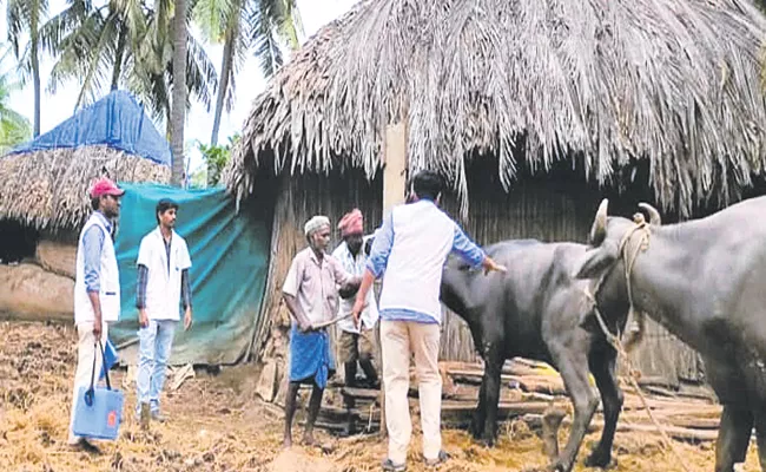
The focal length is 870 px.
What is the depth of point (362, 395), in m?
7.074
